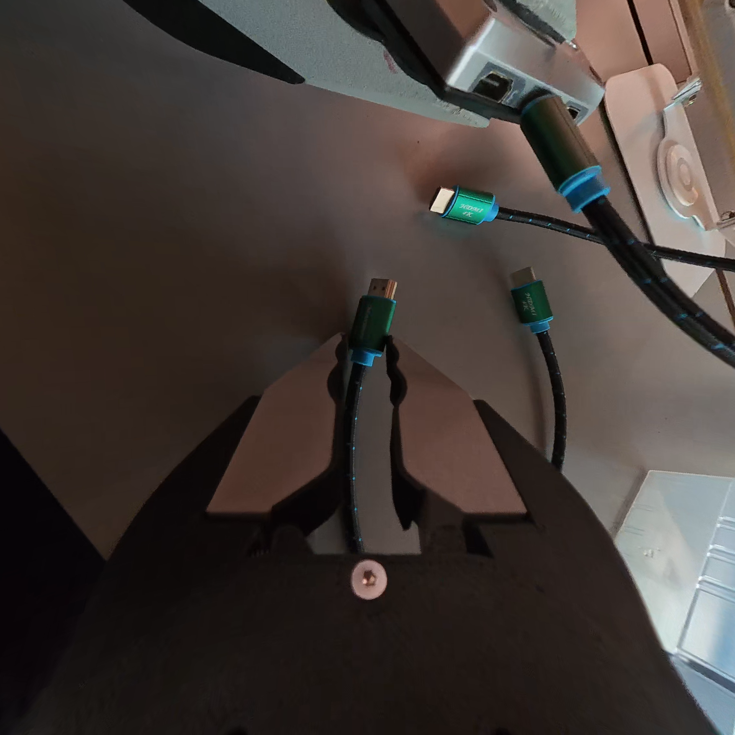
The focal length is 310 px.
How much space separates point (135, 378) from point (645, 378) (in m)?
0.374

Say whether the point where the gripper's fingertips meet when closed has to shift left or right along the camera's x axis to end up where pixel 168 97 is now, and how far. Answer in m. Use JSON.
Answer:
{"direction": "left", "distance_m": 0.083}

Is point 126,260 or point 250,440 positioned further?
point 126,260

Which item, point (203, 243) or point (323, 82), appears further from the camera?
point (203, 243)

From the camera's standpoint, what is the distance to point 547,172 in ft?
0.306

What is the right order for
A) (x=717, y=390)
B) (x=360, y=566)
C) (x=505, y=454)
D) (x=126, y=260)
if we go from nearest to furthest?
(x=360, y=566)
(x=505, y=454)
(x=126, y=260)
(x=717, y=390)

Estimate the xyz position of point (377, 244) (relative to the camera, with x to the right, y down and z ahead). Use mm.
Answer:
(6, -67, 168)

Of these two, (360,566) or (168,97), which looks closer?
(360,566)

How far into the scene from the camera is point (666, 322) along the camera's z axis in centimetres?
30.1

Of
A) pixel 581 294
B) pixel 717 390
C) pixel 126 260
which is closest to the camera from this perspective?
pixel 126 260

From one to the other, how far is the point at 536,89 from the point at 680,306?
75mm

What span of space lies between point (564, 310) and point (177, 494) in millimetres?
264

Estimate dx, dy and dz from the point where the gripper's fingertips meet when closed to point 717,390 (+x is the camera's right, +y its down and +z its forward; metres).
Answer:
(0.387, 0.040, 0.188)

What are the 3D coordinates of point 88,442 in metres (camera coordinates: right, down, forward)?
(-0.099, 0.027, 0.110)

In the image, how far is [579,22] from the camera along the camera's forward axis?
0.274 meters

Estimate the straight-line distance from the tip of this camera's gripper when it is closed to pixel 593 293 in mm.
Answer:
216

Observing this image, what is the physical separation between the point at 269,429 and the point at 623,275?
0.332 meters

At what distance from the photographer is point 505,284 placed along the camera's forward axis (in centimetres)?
20.9

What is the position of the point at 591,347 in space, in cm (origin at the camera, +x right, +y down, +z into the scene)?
(17.8, -1.6, 24.5)

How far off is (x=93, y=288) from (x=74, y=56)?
0.291ft

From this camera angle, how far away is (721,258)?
19.8 cm

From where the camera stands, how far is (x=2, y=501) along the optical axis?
99 millimetres

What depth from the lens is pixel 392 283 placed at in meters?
0.146

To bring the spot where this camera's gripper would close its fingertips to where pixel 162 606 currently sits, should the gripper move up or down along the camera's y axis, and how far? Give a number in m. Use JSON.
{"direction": "down", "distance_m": 0.052}

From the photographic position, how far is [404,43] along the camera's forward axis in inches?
2.91

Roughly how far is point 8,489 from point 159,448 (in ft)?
0.136

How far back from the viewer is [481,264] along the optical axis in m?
0.200
